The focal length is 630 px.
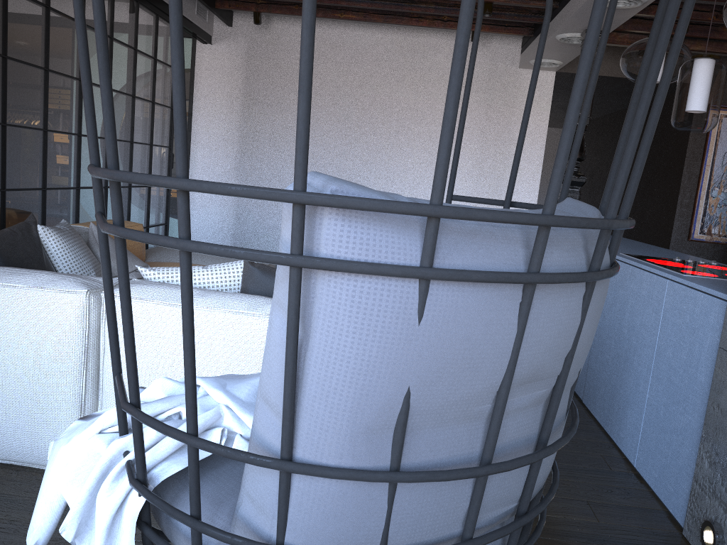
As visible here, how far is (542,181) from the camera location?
12.7 metres

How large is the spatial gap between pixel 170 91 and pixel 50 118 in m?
2.08

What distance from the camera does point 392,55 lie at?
6863 millimetres

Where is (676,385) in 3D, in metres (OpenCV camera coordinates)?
(1.17, 0.41, 2.35)

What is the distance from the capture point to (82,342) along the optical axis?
6.88ft

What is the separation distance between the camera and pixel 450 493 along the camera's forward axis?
0.68 metres

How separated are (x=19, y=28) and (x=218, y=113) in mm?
3468

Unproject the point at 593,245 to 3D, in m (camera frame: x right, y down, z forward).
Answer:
(0.28, -0.04, 0.76)

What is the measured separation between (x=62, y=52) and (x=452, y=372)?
14.3ft

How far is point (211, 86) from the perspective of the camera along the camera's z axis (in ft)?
23.1

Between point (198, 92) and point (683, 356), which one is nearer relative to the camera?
point (683, 356)

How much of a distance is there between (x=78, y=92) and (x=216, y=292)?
2978mm

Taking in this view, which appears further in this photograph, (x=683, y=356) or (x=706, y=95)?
(x=706, y=95)

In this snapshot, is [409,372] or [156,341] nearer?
[409,372]

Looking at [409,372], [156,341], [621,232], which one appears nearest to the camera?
[409,372]

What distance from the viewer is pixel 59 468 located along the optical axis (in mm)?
873

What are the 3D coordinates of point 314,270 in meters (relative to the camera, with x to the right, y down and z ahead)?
(-0.05, -0.01, 0.59)

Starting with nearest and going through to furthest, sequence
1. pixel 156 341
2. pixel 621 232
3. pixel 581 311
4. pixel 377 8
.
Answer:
pixel 581 311 → pixel 621 232 → pixel 156 341 → pixel 377 8

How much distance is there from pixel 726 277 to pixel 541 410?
2.25 meters

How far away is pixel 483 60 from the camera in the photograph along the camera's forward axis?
22.3ft

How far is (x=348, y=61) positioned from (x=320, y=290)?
6749 mm

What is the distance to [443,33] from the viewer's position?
22.3 feet

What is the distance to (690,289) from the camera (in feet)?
7.62
